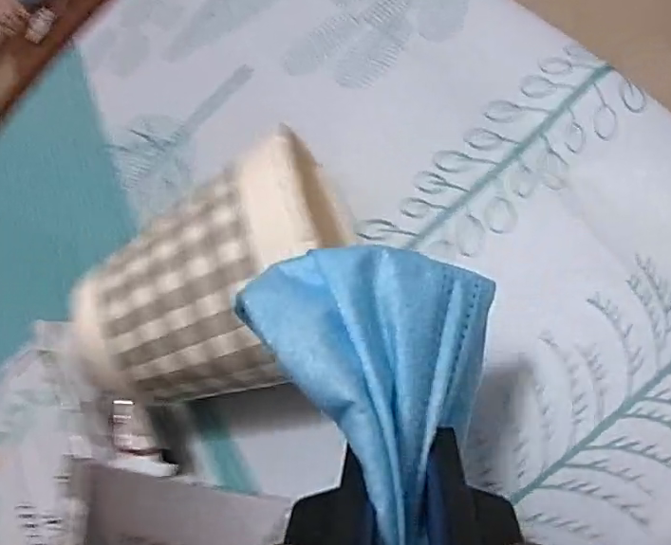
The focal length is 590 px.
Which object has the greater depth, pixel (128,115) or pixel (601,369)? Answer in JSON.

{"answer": "pixel (128,115)"}

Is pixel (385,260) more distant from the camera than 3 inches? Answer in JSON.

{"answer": true}

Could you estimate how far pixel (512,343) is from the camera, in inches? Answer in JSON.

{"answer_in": 6.4}

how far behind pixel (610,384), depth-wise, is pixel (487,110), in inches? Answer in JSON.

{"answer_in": 1.9}

